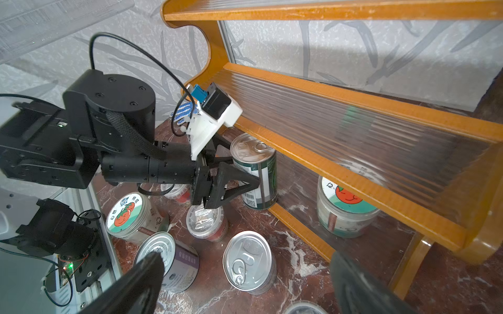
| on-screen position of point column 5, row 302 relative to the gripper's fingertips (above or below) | below |
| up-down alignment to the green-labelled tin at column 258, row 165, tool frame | 1.7 in down |
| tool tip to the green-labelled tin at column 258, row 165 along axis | 6.9 in |
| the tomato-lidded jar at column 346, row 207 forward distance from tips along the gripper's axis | 4.6 in |
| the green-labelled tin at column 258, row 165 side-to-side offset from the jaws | 0.7 in to the right |
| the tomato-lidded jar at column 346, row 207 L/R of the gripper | right |
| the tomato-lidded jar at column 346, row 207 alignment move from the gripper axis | 5.0 in to the right; 2.6 in down |
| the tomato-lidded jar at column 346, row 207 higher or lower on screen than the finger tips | higher |
